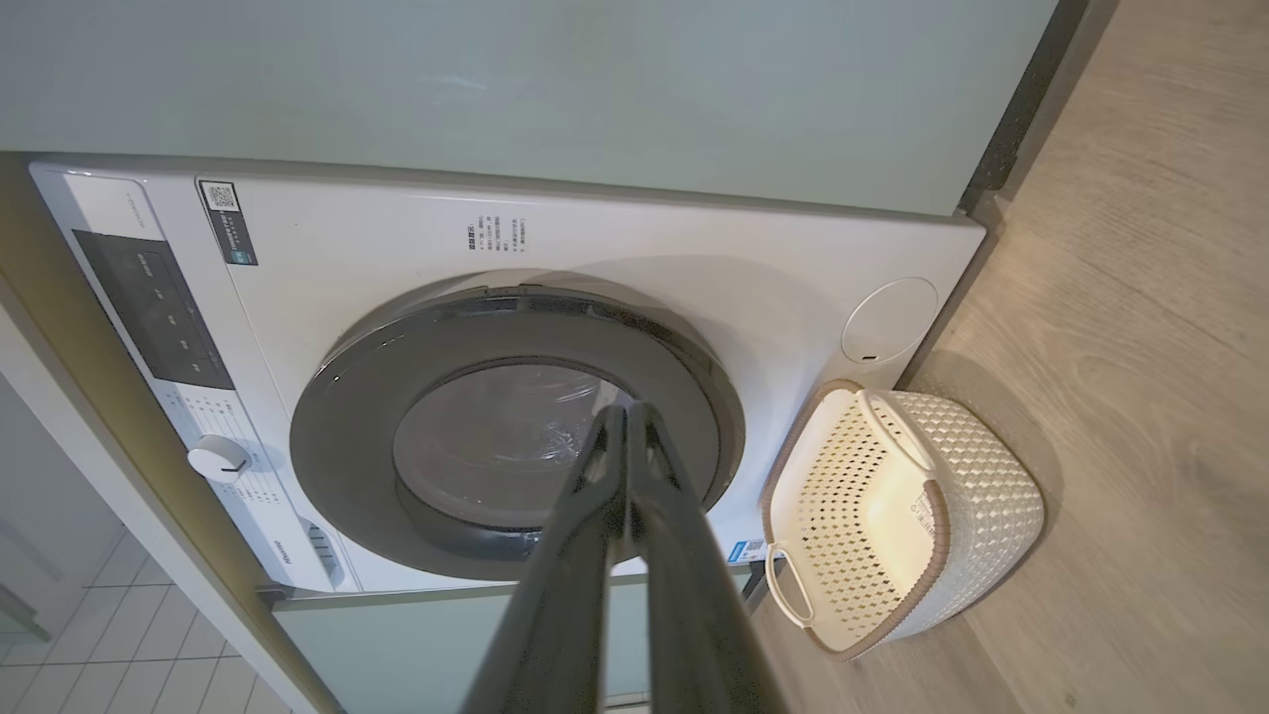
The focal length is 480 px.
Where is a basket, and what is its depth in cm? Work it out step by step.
Location: (900, 497)
Opposite edges: (787, 616), (972, 416)
Span in pixels = √((972 - 787)² + (616 - 416)²) = 272 px
True span ≈ 30.6 cm
Distance = focal length · true span / span in pixels = 480 · 30.6 / 272 = 54.0 cm
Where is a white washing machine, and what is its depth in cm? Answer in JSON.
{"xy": [390, 325], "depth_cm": 35.8}
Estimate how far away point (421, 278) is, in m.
0.382
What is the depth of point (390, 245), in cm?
36.0
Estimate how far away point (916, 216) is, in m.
0.439
